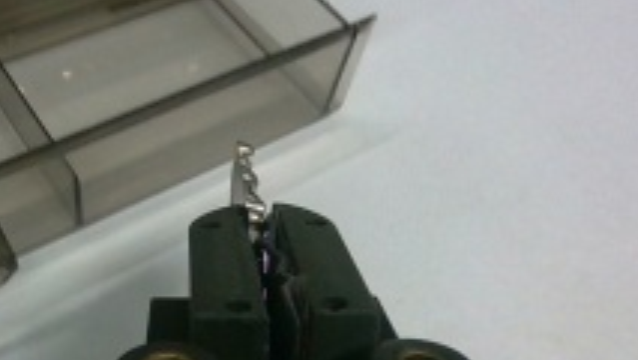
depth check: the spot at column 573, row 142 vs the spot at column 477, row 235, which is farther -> The spot at column 573, row 142.
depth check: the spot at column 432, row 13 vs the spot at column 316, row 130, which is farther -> The spot at column 432, row 13.
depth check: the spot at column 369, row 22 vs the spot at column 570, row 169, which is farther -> The spot at column 570, row 169.
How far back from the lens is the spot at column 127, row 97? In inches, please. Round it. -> Roughly 7 inches.
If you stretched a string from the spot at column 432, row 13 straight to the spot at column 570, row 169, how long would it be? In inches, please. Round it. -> Roughly 3 inches.
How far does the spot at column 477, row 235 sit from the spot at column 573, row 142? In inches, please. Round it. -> Roughly 2 inches.
